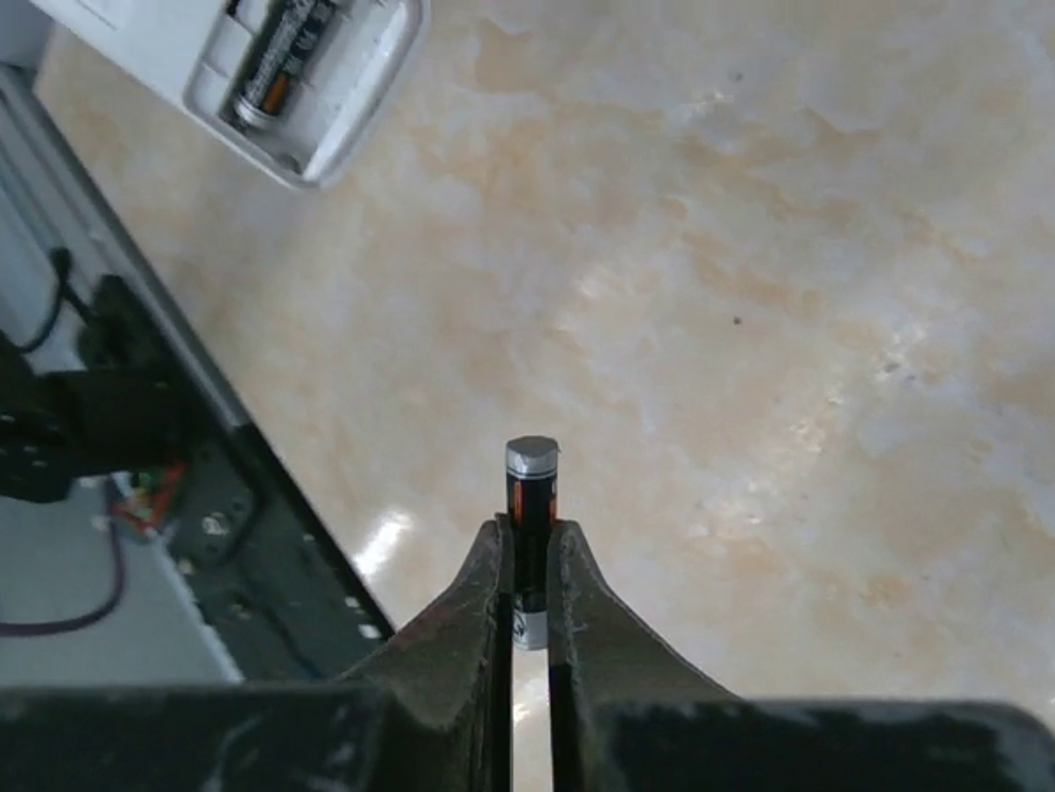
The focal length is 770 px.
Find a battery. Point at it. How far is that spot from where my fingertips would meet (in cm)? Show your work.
Where the fingertips would meet: pixel (537, 533), depth ≈ 14.9 cm
Battery: pixel (284, 66), depth ≈ 16.2 cm
Ahead = object depth - fingertip depth = 16.2 - 14.9 = 1.3 cm
Right of the fingertips ≈ -5.4 cm
Down from the fingertips ≈ -9.8 cm
Straight-line distance = √(ahead² + right² + down²) = √(1.3² + (-5.4)² + (-9.8)²) = 11.3 cm
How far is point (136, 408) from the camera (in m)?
0.436
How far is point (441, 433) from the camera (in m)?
0.366
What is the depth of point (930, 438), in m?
0.253
